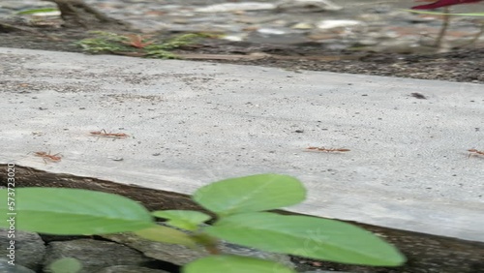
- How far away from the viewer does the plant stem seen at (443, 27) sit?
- 0.480m from the camera.
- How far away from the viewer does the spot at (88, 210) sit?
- 0.204m from the camera.
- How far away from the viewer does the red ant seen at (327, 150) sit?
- 0.305m from the camera.
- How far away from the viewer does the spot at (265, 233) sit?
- 0.201m from the camera.
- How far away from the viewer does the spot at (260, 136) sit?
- 0.319m from the camera.
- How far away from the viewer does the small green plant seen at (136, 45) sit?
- 0.477m from the camera.
